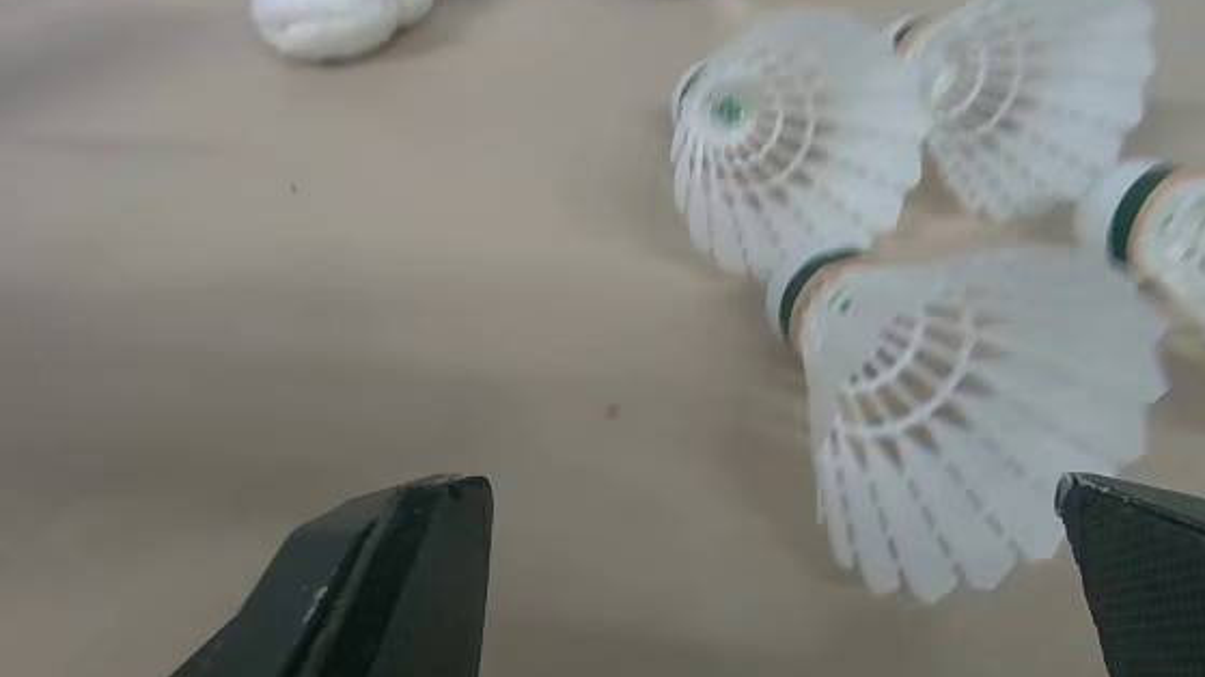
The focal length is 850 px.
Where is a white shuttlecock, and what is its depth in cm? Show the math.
Pixel: (798, 123)
Endpoints: (675, 176), (912, 102)
Span in pixels = √((912 − 675)² + (176 − 102)²) = 248 px
Actual span ≈ 6.7 cm
Distance = focal length × actual span / span in pixels = 850 × 6.7 / 248 = 23.0 cm
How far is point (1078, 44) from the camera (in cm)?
23.4
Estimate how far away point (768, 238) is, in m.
0.227
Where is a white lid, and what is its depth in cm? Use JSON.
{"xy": [1100, 205], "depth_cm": 22.2}
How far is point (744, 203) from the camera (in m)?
0.228
